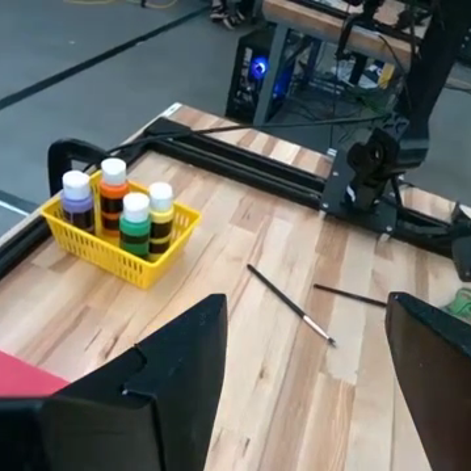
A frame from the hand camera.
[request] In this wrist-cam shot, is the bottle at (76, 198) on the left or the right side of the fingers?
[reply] left
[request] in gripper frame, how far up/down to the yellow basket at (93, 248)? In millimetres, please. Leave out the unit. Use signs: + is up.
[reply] -116
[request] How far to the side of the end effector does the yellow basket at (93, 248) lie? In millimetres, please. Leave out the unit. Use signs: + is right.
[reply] -216
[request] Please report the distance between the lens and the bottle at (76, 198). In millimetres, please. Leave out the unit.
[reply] 462
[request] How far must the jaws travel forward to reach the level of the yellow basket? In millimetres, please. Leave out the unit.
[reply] 347
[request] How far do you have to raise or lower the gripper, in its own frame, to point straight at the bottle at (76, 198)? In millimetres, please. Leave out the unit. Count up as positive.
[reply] -60
